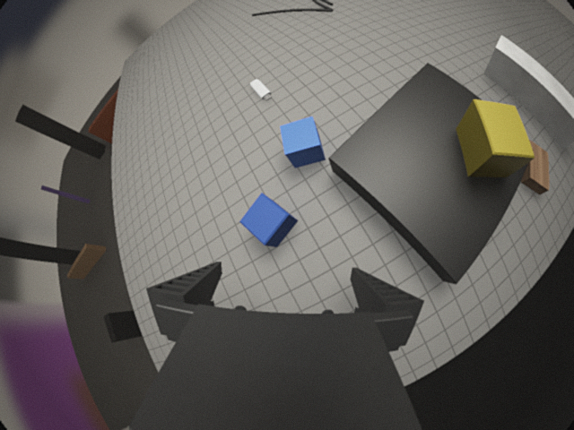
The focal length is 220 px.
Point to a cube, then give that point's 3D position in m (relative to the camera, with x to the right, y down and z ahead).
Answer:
(268, 221), at (-0.014, 0.005, 0.171)

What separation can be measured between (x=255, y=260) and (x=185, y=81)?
0.33 m

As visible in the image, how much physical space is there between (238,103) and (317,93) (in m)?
0.10

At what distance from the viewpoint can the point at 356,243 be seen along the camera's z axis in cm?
17.6

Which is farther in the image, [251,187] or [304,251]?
[251,187]

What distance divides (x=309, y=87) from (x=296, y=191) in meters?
0.13

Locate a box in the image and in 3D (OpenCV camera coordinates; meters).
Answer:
(426, 174), at (0.105, -0.031, 0.140)

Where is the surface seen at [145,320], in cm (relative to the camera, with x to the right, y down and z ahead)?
(-19.5, 14.5, 23.5)

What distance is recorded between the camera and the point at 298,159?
19.1cm

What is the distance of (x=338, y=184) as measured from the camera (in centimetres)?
19.0

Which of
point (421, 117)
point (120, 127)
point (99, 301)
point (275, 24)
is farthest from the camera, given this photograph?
point (99, 301)

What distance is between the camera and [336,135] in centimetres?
20.0

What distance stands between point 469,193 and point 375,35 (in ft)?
0.80

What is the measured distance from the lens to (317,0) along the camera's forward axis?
26.3 centimetres

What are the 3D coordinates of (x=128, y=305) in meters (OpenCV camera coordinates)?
(-1.399, 0.796, 1.472)

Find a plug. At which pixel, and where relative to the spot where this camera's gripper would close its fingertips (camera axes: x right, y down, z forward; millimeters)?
(261, 90), offset (-30, -189, 91)

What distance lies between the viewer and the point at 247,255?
8.05 inches

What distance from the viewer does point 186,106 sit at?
0.938ft

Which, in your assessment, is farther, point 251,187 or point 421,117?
point 251,187

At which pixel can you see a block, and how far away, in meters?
[529,173], 0.114 meters

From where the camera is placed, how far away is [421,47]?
0.613 ft
